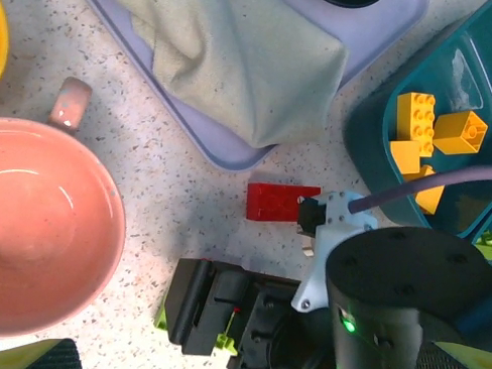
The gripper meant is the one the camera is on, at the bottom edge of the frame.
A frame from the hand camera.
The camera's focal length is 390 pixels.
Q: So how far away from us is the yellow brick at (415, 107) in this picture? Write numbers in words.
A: Thirty-nine centimetres.
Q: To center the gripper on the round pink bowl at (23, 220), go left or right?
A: Left.
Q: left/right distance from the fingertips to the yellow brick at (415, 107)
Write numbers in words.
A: Right by seventeen centimetres.
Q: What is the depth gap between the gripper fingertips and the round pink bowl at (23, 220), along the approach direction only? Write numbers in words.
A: Sixteen centimetres.
